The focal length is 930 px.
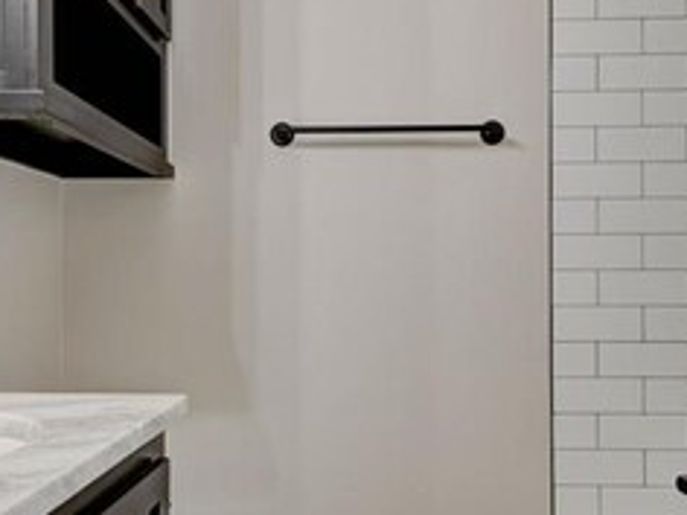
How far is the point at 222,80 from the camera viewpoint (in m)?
2.50

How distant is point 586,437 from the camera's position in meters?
2.44

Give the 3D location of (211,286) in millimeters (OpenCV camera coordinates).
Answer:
(-352, 81, 2491)

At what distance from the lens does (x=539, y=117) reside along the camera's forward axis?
247 centimetres

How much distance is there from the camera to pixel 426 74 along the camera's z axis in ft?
8.16

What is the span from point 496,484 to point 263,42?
1.33 meters

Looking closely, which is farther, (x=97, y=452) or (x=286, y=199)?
(x=286, y=199)

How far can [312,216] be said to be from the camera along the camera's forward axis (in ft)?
8.15

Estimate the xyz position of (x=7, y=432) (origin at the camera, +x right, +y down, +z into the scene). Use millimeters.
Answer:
(-454, 237, 1259)

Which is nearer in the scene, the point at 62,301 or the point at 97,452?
the point at 97,452

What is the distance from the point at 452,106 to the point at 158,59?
0.77 m

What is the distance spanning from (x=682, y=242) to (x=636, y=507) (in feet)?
2.33

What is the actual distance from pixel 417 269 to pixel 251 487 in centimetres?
73

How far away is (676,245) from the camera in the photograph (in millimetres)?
2451

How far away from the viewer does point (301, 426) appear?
248 centimetres

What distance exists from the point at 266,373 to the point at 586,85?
1137 mm

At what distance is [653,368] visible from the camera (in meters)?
2.44

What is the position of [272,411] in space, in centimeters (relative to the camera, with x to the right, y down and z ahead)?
(-19, 41, 248)

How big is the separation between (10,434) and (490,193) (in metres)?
1.53

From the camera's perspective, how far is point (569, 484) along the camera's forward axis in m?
2.44
